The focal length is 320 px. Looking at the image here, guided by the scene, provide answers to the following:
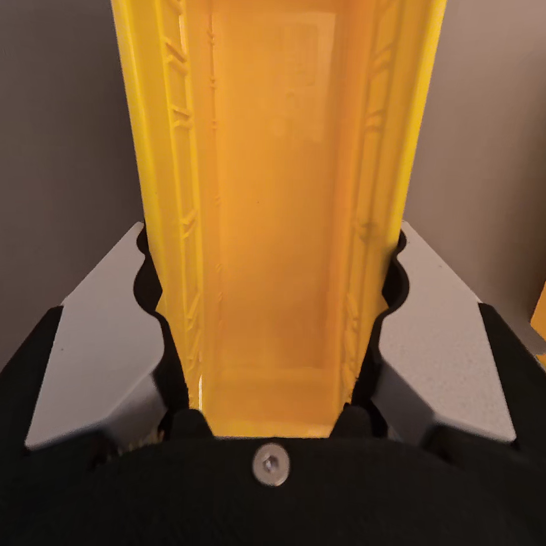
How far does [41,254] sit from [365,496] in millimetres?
364

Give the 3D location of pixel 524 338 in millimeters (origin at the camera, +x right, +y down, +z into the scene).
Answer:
(262, 65, 339)

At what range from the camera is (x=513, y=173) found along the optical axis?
0.884 ft

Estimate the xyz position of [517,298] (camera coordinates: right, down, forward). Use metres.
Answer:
(0.244, 0.022, 0.320)

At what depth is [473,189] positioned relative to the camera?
276 mm

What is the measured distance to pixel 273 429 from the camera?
217 millimetres

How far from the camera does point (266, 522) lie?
4.8 centimetres

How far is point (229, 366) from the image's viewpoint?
10.12 inches

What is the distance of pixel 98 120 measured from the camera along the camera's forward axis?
0.865ft

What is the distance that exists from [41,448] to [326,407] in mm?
195

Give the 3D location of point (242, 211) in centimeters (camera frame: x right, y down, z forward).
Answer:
(-2.0, -4.4, 21.8)

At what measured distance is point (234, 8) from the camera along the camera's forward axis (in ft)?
0.544

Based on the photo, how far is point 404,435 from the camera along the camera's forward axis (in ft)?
0.235

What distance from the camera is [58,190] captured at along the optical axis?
291 millimetres
